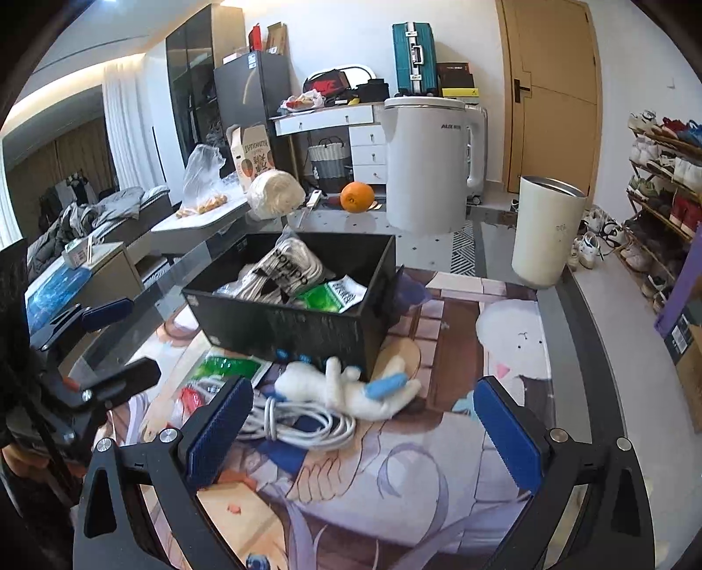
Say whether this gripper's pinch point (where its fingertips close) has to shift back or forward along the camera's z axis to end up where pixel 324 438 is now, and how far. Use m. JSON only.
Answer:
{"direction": "forward", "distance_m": 0.035}

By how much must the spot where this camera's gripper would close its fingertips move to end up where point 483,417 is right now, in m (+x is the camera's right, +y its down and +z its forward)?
(0.048, 0.010, -0.033)

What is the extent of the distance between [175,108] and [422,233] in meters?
3.245

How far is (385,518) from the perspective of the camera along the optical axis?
127 mm

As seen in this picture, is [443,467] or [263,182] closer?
[443,467]

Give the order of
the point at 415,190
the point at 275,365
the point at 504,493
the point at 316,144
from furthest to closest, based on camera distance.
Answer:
the point at 316,144
the point at 415,190
the point at 275,365
the point at 504,493

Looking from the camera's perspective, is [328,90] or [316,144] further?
[316,144]

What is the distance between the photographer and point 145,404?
0.191 metres

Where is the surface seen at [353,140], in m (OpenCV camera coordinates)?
(-0.080, -1.228, 1.753)

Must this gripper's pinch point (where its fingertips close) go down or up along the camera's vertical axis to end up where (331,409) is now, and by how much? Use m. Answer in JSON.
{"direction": "down", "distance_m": 0.038}

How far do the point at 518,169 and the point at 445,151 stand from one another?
85.55 inches

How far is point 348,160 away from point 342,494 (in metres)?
2.210

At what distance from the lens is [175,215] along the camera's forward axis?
114.4cm

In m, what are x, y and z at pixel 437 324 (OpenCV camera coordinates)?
(0.071, 0.020, 0.257)

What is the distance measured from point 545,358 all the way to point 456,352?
90 millimetres

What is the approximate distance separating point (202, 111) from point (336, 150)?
1.631 metres

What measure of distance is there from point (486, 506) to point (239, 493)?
16.6 cm

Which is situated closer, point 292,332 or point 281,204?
point 292,332

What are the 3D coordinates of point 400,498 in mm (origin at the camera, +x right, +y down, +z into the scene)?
(23, 123, 137)

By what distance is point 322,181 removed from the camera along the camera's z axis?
2136mm

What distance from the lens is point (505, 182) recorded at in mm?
1971

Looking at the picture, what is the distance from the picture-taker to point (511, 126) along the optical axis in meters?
1.627

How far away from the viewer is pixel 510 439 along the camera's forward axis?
0.073 meters

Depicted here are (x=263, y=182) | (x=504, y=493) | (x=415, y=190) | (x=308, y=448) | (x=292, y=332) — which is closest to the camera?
(x=504, y=493)

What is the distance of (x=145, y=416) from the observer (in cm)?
18.0

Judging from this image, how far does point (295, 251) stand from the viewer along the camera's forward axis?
263mm

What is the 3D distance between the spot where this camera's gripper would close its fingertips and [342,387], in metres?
0.056
